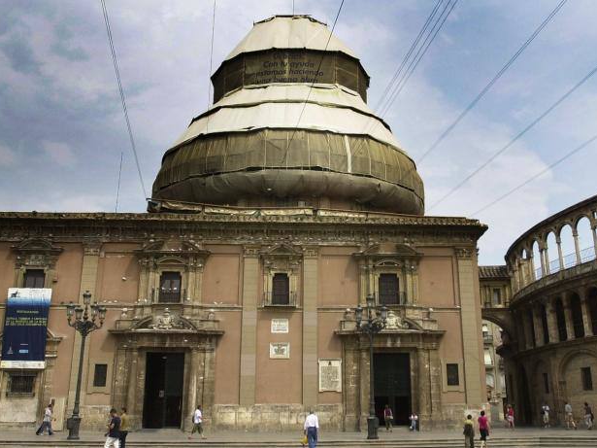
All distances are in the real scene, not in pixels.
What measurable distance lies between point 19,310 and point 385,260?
52.0 ft

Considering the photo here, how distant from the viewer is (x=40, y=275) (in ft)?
91.3

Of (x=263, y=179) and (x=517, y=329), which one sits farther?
(x=517, y=329)

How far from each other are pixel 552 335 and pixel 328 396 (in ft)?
55.7

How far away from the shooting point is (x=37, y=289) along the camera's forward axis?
27435 millimetres

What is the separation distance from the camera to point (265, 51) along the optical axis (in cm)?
3729

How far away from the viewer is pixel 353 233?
1126 inches

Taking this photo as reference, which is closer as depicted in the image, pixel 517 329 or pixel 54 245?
pixel 54 245

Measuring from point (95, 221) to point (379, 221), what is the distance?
41.4 ft

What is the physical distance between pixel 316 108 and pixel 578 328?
19.4 meters

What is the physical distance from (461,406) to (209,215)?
1378 cm

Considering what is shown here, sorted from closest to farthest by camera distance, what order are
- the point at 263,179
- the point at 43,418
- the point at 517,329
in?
the point at 43,418 < the point at 263,179 < the point at 517,329

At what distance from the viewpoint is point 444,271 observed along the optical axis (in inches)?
1116

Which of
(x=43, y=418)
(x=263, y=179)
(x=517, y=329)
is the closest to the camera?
(x=43, y=418)

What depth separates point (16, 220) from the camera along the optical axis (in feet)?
91.7

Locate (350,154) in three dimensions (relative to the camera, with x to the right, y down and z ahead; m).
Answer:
(2.74, -3.64, 32.60)

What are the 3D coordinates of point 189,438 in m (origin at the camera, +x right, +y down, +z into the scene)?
(-3.90, 7.71, 22.72)

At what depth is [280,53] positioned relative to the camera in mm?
37165

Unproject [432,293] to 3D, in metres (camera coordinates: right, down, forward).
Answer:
(6.03, 3.15, 28.03)

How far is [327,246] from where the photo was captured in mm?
28423

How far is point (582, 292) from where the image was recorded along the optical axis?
3409 centimetres

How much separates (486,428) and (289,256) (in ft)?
37.6

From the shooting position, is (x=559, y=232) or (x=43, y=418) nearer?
(x=43, y=418)
